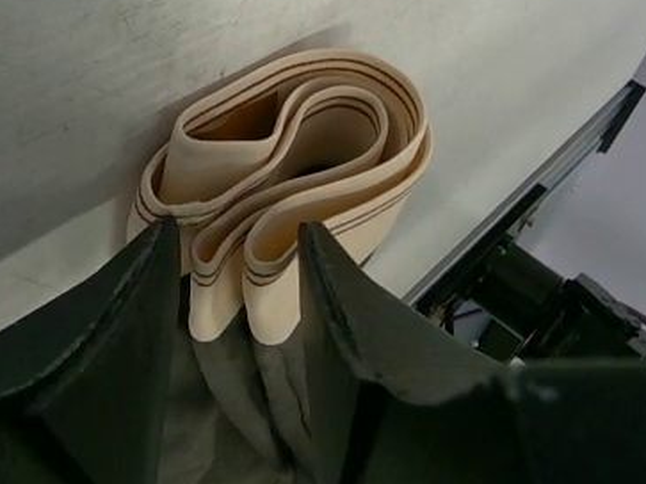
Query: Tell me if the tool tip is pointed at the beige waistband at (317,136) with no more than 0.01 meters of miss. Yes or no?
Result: No
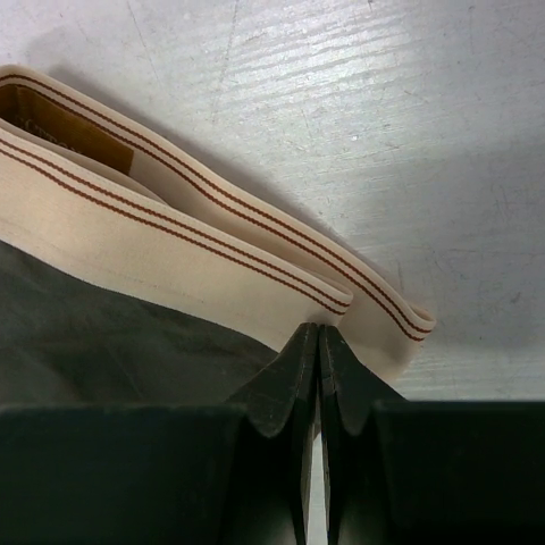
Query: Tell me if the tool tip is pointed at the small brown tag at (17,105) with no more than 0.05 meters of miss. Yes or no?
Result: No
